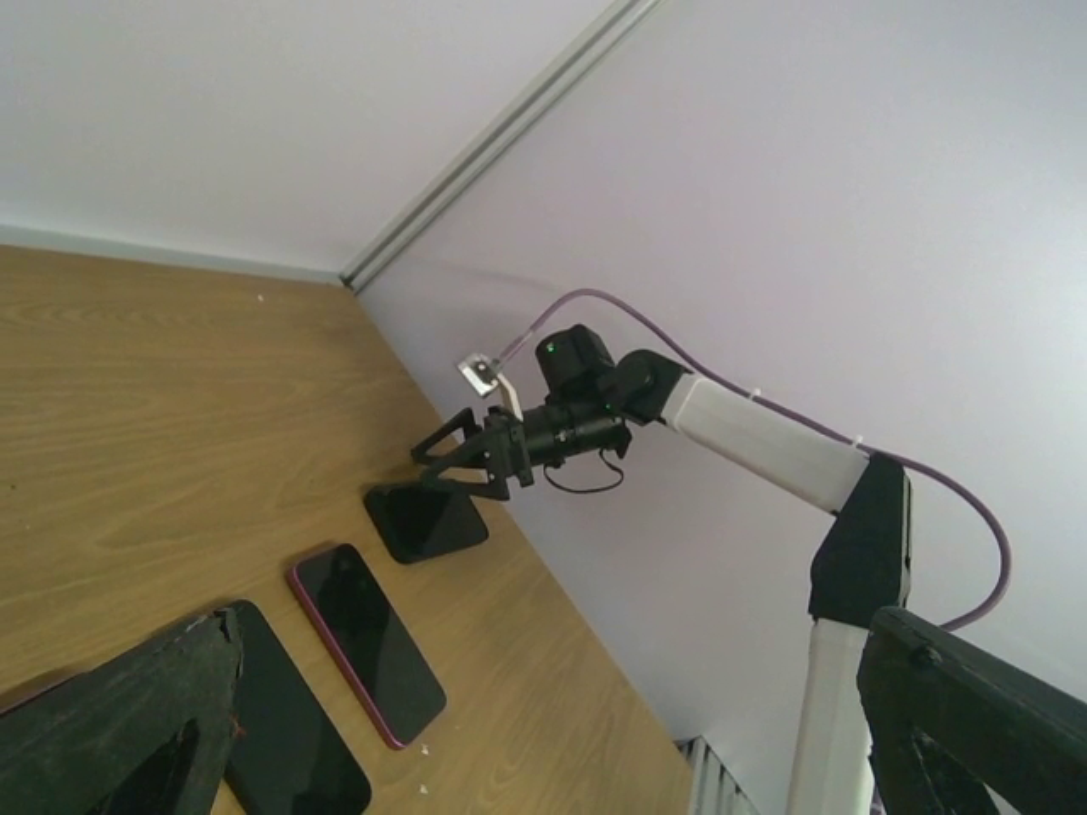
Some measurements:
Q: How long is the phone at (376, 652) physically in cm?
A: I'd say 14.3 centimeters.
